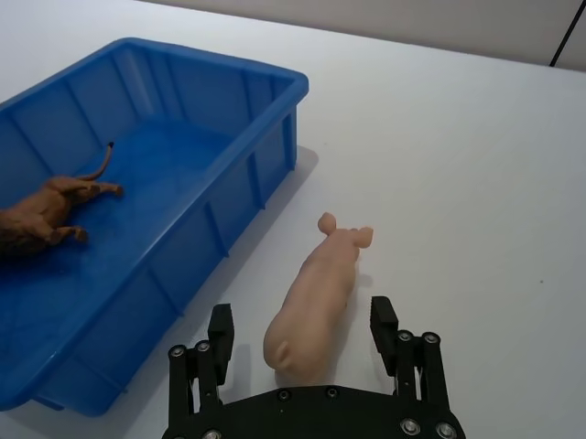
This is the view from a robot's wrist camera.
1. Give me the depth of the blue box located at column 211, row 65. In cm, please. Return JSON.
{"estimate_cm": 27.3}
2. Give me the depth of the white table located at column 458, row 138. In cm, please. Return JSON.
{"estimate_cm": 31.0}
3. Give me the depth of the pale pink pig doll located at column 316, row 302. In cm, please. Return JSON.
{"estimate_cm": 16.4}
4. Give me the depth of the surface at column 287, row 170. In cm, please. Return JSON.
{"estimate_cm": 28.9}
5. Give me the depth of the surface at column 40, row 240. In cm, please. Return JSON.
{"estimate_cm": 23.1}
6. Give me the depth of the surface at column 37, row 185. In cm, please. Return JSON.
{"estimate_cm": 26.7}
